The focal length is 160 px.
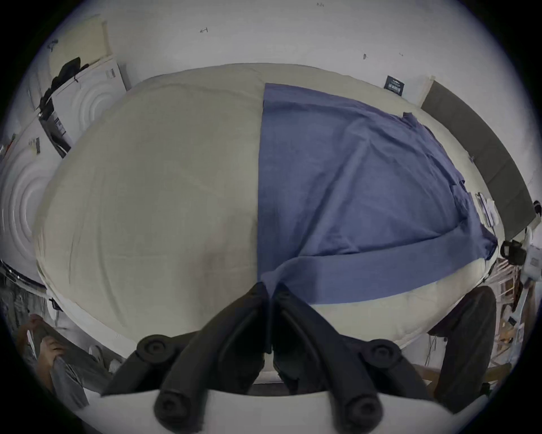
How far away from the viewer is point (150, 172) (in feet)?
0.59

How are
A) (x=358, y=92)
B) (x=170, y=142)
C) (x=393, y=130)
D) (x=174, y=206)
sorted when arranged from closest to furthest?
(x=174, y=206), (x=170, y=142), (x=393, y=130), (x=358, y=92)

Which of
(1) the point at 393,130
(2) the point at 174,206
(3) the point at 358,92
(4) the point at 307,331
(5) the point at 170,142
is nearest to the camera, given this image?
(4) the point at 307,331

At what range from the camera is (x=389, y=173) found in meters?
0.21

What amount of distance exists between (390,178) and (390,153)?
0.07 metres

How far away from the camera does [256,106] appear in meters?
0.27

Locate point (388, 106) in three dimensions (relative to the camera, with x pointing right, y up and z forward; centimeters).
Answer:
(45.9, 43.5, 41.2)

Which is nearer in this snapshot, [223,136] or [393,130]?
[223,136]

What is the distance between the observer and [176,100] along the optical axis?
0.968 ft

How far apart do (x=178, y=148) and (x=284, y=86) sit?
34.3 centimetres

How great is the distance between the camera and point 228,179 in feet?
0.58

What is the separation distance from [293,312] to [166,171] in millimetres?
217

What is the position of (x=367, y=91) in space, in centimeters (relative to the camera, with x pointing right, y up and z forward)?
(41.4, 54.5, 46.8)

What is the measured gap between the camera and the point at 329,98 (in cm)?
32.8

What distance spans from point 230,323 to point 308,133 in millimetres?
257

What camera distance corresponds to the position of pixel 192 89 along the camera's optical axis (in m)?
0.33

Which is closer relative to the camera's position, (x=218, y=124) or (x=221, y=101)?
(x=218, y=124)

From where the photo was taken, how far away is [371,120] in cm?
27.5

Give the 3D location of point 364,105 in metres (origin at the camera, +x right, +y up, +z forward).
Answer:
(0.267, 0.321, 0.335)

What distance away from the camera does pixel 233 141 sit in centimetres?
20.8

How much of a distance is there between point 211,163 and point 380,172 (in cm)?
25.1

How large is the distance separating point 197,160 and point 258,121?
0.12 m

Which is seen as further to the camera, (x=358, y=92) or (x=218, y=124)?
(x=358, y=92)
